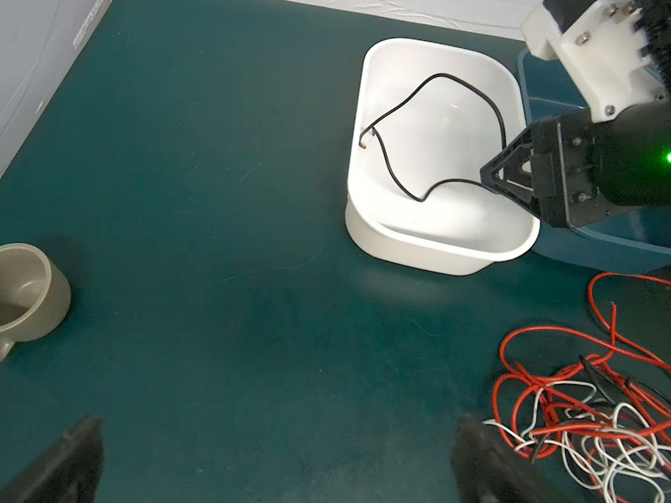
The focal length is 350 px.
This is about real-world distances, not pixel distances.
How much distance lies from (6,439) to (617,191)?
440 mm

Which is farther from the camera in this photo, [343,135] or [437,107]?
[437,107]

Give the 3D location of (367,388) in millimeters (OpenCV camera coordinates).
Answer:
(24, 105, 309)

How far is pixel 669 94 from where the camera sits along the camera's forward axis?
0.718 ft

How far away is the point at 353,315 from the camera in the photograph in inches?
13.10

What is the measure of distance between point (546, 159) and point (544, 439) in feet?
0.658

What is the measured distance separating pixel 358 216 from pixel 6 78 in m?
0.412

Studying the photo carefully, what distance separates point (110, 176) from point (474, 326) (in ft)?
1.266

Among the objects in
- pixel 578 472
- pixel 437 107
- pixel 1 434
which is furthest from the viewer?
pixel 437 107

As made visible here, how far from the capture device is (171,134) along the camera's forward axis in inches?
14.86

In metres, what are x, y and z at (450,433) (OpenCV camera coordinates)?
(0.088, 0.135, 0.309)

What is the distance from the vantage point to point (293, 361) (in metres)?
0.305

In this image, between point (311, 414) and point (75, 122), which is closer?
point (311, 414)

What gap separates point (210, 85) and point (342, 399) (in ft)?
1.200

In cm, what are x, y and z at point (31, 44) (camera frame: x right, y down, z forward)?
(-36.2, -23.2, 36.1)

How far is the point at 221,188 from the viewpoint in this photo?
0.360 m

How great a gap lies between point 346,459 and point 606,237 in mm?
273

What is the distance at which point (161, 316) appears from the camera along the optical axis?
11.62 inches

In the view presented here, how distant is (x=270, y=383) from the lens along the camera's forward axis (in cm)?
29.3

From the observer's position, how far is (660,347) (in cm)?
38.1

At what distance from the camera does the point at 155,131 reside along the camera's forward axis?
375 millimetres

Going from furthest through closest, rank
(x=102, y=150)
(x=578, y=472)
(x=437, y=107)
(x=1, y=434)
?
1. (x=437, y=107)
2. (x=102, y=150)
3. (x=578, y=472)
4. (x=1, y=434)
